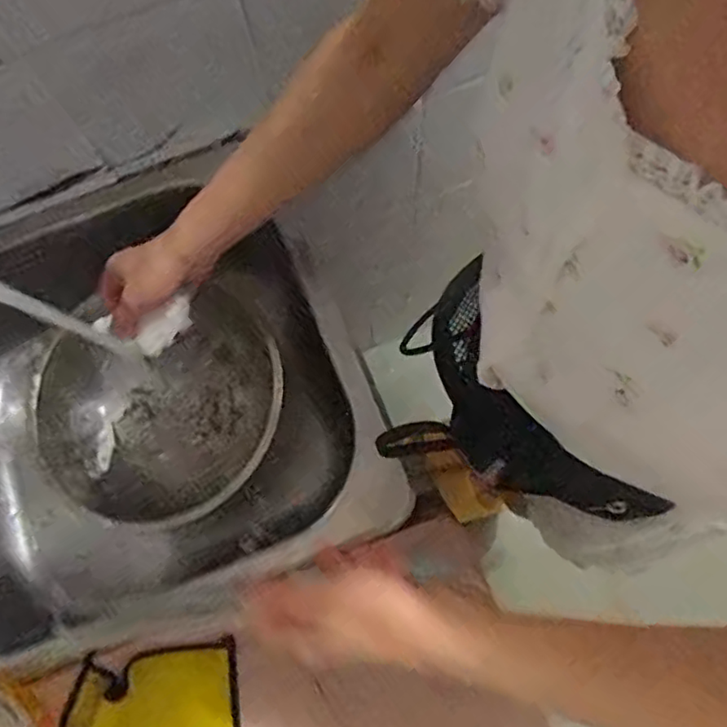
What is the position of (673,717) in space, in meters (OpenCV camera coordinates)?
(0.134, 0.153, 0.277)

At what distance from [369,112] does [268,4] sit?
120 mm

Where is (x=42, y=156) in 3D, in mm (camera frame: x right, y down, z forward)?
(-255, -165, 509)

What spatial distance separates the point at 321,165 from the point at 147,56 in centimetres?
15.5

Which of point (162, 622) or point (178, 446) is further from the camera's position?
point (178, 446)

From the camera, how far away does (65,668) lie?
0.457 m

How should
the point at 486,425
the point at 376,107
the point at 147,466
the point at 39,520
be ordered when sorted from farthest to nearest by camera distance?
1. the point at 39,520
2. the point at 147,466
3. the point at 486,425
4. the point at 376,107

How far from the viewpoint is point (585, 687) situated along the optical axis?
0.296 meters

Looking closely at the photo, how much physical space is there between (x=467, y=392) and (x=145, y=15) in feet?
1.121

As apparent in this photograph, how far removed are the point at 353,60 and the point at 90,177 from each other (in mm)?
269

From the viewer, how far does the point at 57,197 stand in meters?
0.548

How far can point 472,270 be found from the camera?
0.482 m

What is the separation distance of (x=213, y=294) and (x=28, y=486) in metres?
0.283

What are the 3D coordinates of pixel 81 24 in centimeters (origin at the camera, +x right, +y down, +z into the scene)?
(-18.8, -22.6, 42.7)

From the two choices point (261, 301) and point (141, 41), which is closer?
point (141, 41)

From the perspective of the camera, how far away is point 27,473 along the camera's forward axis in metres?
0.641

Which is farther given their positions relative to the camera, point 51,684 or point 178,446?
point 178,446

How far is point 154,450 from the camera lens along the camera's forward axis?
558 mm

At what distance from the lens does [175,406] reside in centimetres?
56.8

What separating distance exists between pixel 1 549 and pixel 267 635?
0.415 m

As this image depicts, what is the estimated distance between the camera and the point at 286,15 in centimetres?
47.5

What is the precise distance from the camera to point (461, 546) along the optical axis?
510 millimetres

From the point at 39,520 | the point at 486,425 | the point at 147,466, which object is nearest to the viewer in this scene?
the point at 486,425
